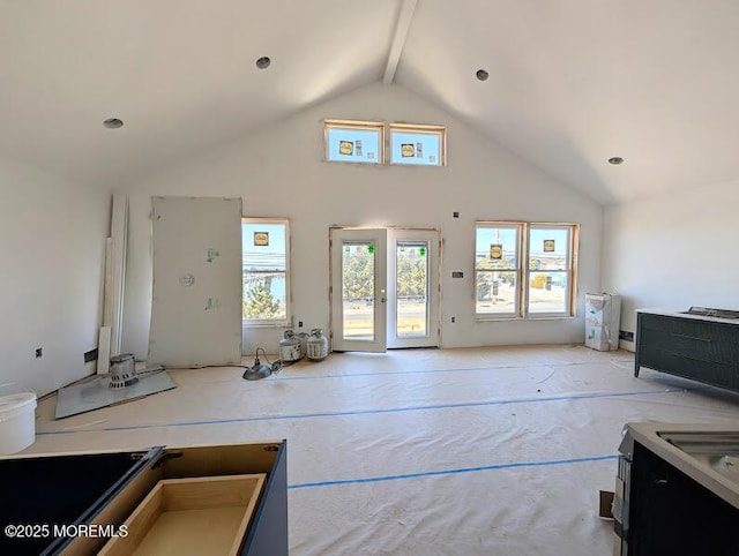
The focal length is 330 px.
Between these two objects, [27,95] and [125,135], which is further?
[125,135]

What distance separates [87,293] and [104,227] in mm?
954

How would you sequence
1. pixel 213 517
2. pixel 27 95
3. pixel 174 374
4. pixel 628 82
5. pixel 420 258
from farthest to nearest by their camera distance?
pixel 420 258 → pixel 174 374 → pixel 628 82 → pixel 27 95 → pixel 213 517

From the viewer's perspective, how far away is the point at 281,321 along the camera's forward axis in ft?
17.0

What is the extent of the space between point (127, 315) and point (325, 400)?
3418 mm

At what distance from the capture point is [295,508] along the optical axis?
1.94 meters

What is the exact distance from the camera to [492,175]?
5.55m

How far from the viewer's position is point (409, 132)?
215 inches

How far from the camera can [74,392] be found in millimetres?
3559

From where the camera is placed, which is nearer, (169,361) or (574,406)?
(574,406)

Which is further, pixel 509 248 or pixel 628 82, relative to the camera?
pixel 509 248

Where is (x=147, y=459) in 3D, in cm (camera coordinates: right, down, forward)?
(-76, 62, 113)

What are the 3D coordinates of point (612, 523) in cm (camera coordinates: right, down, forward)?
(137, 138, 186)

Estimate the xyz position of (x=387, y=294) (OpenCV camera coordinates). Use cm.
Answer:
(29, 27, 534)

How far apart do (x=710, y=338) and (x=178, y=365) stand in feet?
20.8

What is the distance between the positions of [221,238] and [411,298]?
3.05 meters

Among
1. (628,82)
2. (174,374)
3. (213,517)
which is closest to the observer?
(213,517)

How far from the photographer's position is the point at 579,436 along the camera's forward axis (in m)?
2.72

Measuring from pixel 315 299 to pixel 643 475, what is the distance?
4.54 metres

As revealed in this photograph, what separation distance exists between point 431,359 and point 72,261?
476 cm

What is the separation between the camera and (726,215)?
4141 millimetres

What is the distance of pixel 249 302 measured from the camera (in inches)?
203

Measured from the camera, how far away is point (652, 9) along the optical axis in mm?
2754
